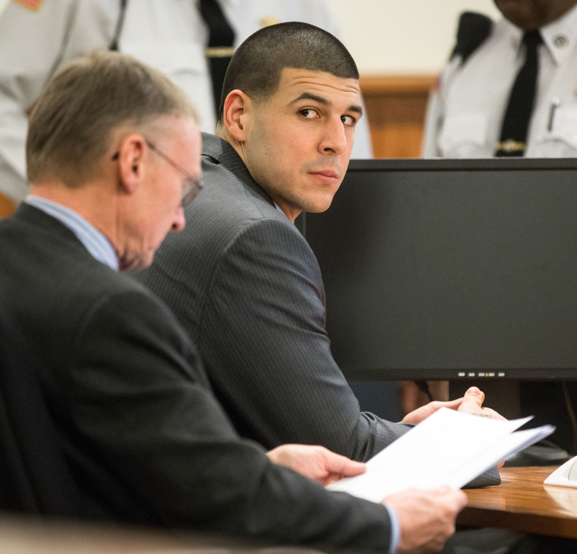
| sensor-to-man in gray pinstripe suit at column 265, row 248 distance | 1.58 meters |
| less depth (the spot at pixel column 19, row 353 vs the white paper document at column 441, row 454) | the spot at pixel column 19, row 353 |
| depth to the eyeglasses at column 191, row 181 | 1.41 meters |
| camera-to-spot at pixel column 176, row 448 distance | 1.23 meters |
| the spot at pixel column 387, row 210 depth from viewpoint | 1.95 meters |
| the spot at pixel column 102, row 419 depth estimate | 1.23 meters |
